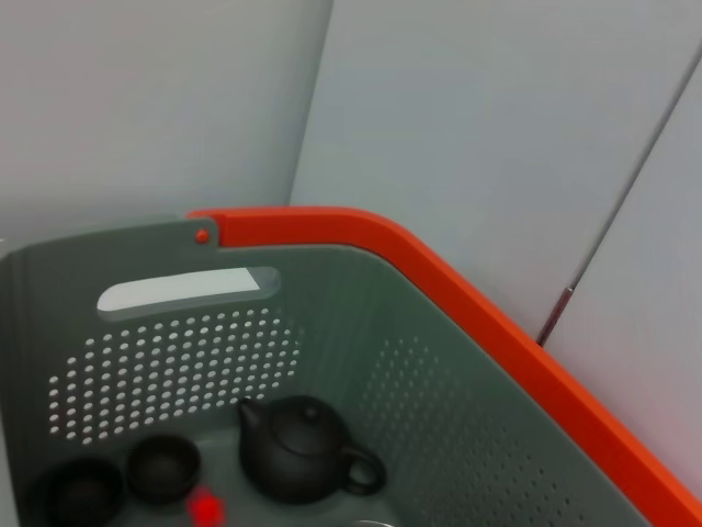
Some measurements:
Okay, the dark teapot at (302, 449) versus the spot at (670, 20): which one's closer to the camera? The spot at (670, 20).
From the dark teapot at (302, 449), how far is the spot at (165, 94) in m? 0.391 m.
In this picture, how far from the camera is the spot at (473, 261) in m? 0.466 m.
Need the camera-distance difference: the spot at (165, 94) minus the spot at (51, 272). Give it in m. 0.320 m.
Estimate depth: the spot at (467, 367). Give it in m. 0.401 m.
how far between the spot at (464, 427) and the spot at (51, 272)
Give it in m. 0.251 m.
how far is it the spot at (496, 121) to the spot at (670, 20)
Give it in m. 0.131 m.
